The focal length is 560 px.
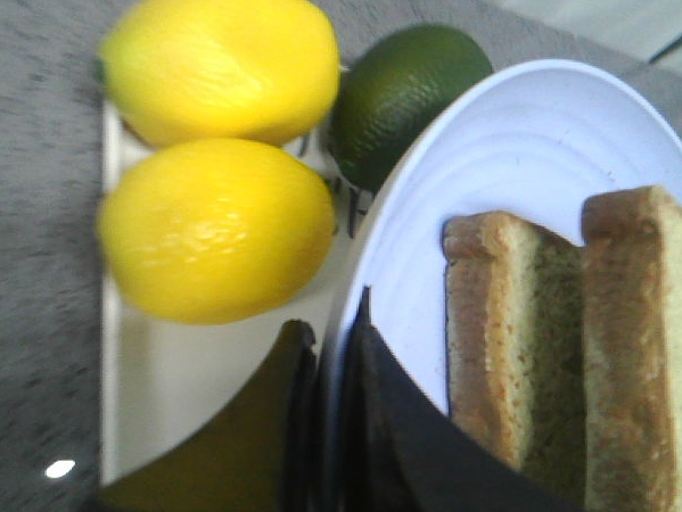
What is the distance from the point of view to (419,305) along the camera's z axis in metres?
0.180

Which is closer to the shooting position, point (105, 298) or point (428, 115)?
point (105, 298)

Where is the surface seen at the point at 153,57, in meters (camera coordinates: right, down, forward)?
(-0.057, -0.060, 0.168)

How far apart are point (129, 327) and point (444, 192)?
0.374ft

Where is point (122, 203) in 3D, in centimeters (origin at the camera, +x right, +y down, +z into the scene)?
(-6.2, -1.5, 15.7)

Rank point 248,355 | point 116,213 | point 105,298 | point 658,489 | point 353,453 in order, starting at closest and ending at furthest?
point 353,453
point 658,489
point 116,213
point 105,298
point 248,355

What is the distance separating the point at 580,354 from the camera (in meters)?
0.184

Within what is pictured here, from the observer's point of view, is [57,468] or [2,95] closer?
[57,468]

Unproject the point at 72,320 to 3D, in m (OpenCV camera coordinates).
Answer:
(-0.086, 0.020, 0.180)

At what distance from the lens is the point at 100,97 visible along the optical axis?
0.696ft

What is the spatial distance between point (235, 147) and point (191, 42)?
0.034 metres

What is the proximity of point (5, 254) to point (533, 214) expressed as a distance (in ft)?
0.595

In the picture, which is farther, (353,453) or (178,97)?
(178,97)

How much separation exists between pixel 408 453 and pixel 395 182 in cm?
6.9

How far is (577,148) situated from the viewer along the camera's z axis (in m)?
0.206

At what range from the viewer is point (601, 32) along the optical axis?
0.467 m

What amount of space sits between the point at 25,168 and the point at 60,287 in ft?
0.141

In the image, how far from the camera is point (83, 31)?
21.8cm

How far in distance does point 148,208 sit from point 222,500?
11.1cm

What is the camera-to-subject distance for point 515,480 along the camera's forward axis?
0.067 metres

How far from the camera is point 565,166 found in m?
0.209

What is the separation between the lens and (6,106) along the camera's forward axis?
0.192m

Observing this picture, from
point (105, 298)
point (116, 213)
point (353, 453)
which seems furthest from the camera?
point (105, 298)
